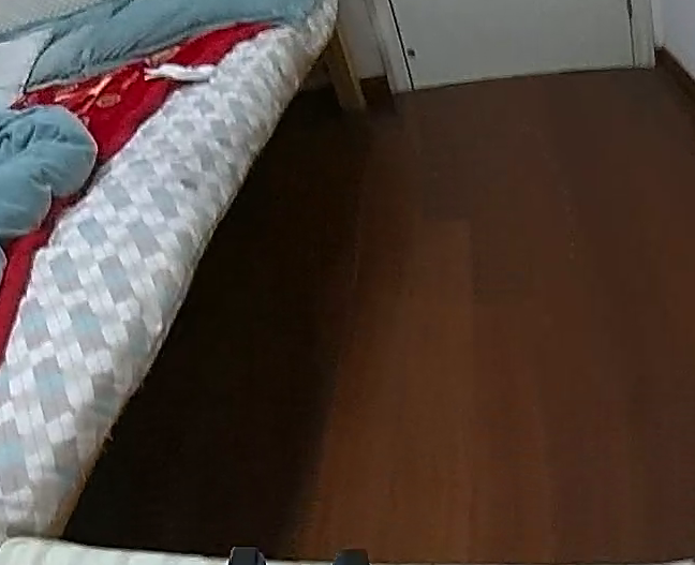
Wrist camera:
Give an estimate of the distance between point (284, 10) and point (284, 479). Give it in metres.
1.144 m
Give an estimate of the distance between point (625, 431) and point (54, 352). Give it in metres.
0.833 m
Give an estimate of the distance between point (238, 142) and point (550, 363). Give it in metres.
0.665 m
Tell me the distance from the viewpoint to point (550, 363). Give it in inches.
44.1 in
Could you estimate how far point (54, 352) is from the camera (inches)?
26.2 in
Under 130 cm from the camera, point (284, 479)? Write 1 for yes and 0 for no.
1
